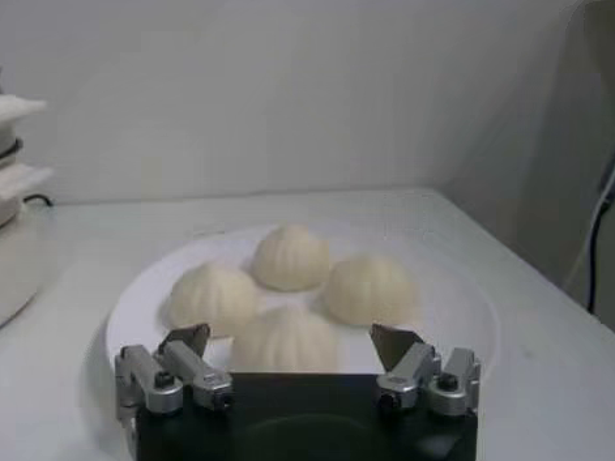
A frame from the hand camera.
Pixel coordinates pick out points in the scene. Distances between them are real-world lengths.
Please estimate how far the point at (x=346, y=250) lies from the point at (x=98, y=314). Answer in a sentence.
Measured point to point, the point at (x=346, y=250) and the point at (x=98, y=314) are 277mm apart.
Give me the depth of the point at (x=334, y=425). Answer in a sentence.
The camera is separated from the point at (x=334, y=425) by 139mm.
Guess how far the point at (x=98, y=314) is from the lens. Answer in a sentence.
The depth of the point at (x=98, y=314) is 400mm.
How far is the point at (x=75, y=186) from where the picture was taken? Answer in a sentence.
Along the camera's viewing axis, the point at (x=75, y=186) is 646mm out.
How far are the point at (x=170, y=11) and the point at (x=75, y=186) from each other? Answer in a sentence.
Between the point at (x=170, y=11) and the point at (x=75, y=186), the distance is 302mm.
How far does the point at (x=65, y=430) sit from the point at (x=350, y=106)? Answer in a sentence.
Between the point at (x=350, y=106) and the point at (x=65, y=430), the distance is 544mm.
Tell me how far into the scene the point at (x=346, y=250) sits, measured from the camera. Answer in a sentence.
From where the picture was taken, the point at (x=346, y=250) is about 507mm away.
